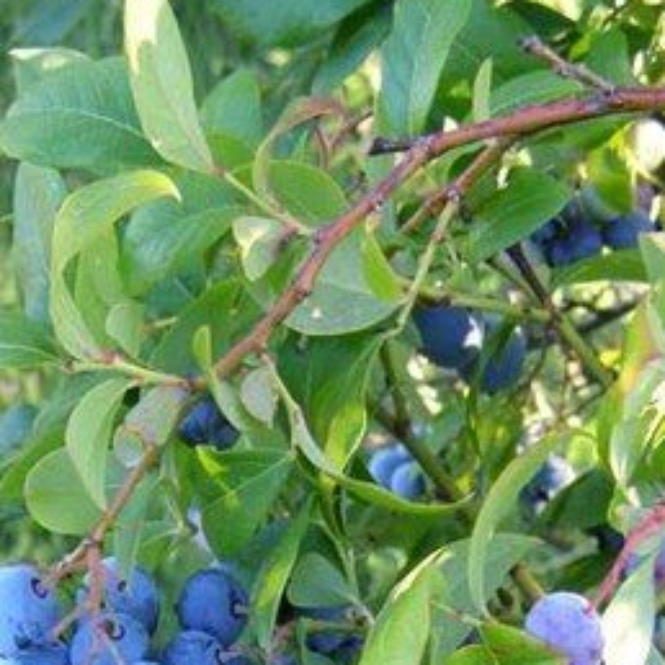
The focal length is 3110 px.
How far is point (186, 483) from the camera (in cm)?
55.9
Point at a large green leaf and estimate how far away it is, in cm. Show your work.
Position in the image: (78, 119)
Edge pixels: (1, 122), (137, 119)
Span in pixels = sqrt((137 - 1)^2 + (122 - 119)^2) = 136 px
True span: about 2.4 cm
Depth = focal length * true span / span in pixels = 3110 * 2.4 / 136 = 54.9 cm
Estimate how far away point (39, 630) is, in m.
0.54
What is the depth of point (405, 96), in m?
0.56
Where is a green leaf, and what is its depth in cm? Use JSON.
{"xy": [395, 655], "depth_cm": 47.8}
